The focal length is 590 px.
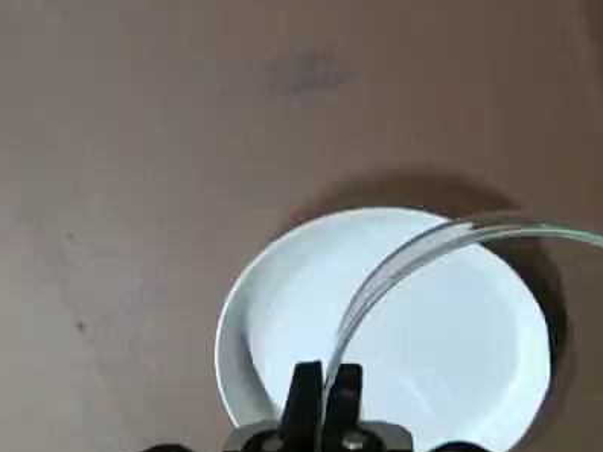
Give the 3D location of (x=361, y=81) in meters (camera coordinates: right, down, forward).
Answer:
(0.030, -0.072, 0.287)

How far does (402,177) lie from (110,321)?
188 mm

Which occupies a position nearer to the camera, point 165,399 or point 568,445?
point 568,445

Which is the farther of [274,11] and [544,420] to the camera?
[544,420]

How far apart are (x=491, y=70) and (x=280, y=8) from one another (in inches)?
4.21

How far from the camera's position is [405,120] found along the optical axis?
0.955 feet

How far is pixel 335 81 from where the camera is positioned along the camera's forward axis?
0.289 m

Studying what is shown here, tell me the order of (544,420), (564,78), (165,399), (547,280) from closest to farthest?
(564,78) < (547,280) < (544,420) < (165,399)

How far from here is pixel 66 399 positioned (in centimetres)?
38.0

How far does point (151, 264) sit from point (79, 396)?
10.3 centimetres

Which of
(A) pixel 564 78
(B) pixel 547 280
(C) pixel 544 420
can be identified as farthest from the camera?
(C) pixel 544 420

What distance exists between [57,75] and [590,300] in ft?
0.987

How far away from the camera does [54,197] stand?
333mm

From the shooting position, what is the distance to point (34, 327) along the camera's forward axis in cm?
36.5

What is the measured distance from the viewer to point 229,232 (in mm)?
326

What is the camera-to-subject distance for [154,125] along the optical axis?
0.311m

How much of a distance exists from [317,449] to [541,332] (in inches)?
8.70

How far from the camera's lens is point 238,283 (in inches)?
12.77

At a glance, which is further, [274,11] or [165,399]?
[165,399]

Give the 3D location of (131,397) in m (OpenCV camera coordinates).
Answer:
(-0.100, 0.102, 0.373)

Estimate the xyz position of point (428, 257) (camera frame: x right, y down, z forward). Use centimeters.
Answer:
(4.3, 1.1, 19.5)

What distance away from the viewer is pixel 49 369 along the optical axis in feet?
1.226

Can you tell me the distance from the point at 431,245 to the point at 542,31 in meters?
0.141
